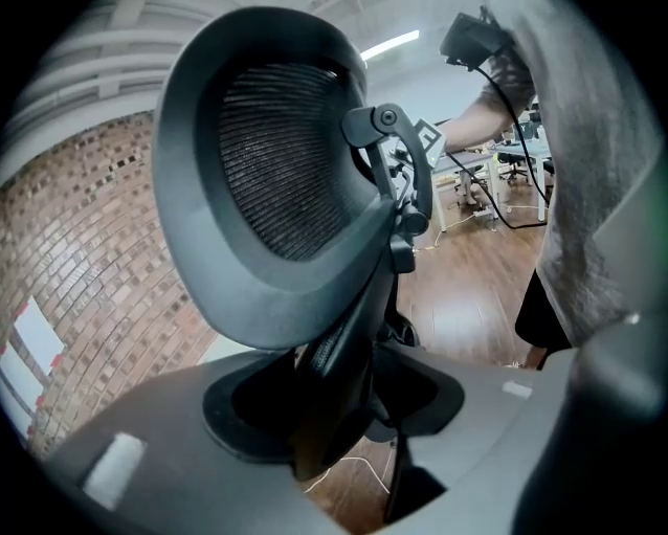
- In this picture, how far from the camera is the point at [443, 285]? Report lengths in cm. Number only.
= 112.1
- Which is nearer in depth, the point at [458, 331] or the point at [191, 304]?
= point at [191, 304]
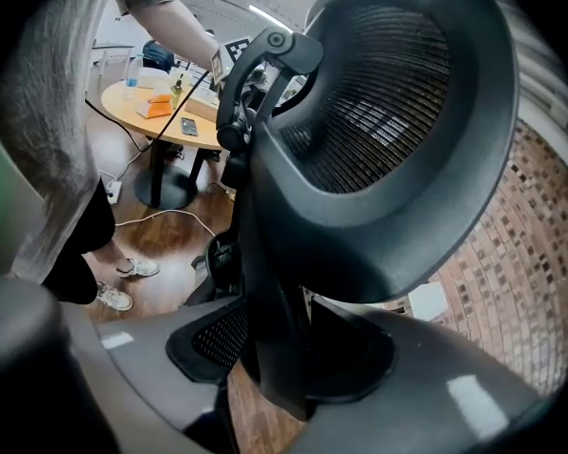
- In this picture, how far from the camera is the point at [187, 205]? Report lengths in cm. Number only.
= 103.6
- Which is nearer in depth, the point at [148, 219] or the point at [181, 208]?
= point at [148, 219]
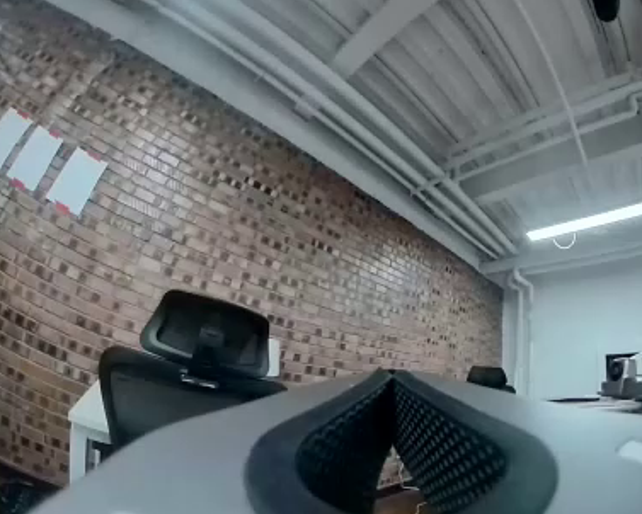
- In this picture, how far from the camera is the point at [494, 285]? Report lengths in cm. Number only.
= 290.2
- Which is nearer in depth, the point at [469, 254] or the point at [491, 164]?
= point at [491, 164]
